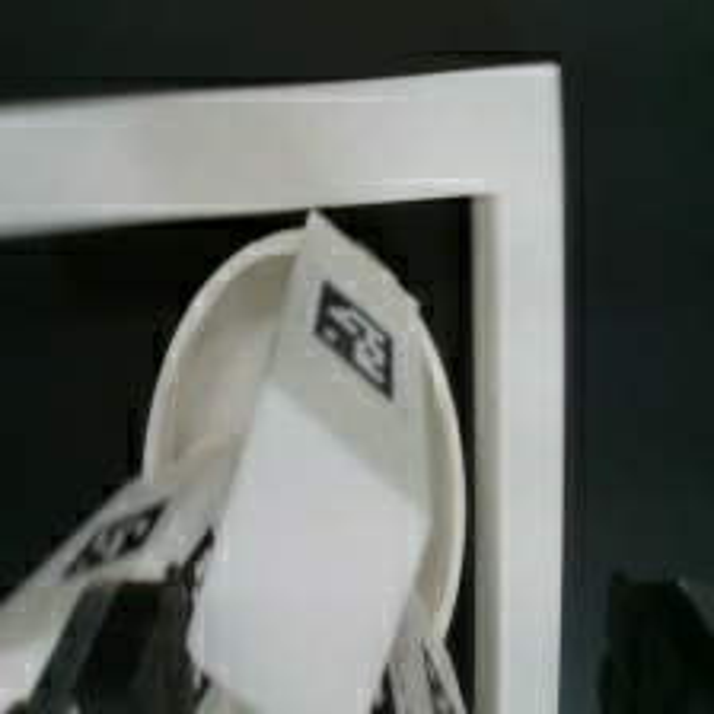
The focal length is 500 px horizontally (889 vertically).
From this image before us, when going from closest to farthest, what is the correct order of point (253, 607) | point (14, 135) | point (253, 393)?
1. point (253, 607)
2. point (14, 135)
3. point (253, 393)

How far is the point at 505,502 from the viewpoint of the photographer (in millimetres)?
161

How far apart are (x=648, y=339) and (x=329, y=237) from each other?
12.5cm

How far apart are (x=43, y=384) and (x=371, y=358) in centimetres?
13.3

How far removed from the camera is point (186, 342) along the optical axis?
15.3 cm

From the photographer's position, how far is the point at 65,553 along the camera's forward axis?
0.403 ft

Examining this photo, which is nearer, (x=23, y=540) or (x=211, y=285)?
(x=211, y=285)

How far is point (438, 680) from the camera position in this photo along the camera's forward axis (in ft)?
0.43

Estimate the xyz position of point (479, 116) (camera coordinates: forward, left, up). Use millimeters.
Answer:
(150, -35, 39)

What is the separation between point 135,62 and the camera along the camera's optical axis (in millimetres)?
173

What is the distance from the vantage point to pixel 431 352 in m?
0.15

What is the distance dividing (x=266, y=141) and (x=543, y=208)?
0.275 ft

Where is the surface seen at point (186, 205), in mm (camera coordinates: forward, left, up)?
(148, 52, 24)

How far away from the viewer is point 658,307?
0.617ft

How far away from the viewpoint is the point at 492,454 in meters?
0.17

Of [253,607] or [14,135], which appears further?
[14,135]

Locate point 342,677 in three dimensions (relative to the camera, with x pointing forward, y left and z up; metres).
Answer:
(0.096, 0.004, -0.035)

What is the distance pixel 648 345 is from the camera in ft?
0.62

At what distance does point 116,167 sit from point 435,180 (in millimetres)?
93

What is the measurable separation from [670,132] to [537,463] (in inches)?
3.50

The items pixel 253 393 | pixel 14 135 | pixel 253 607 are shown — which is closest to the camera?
pixel 253 607

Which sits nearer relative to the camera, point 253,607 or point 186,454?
point 253,607

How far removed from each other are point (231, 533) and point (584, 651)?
0.16 metres
